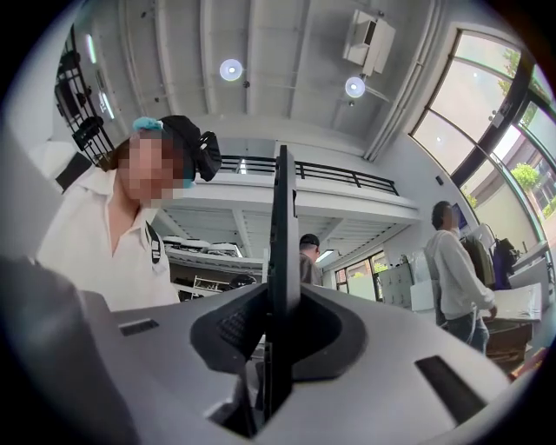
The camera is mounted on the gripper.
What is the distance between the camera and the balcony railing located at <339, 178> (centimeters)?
Looks like 277.7 cm.
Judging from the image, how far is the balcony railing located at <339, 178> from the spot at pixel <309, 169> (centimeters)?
That's roughly 73.4 cm.
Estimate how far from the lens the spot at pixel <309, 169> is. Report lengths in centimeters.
About 268.5 cm.
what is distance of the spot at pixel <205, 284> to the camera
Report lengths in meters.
It's 5.397 m away.
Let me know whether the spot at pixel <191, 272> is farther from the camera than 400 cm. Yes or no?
Yes
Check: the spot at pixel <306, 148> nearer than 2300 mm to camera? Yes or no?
No
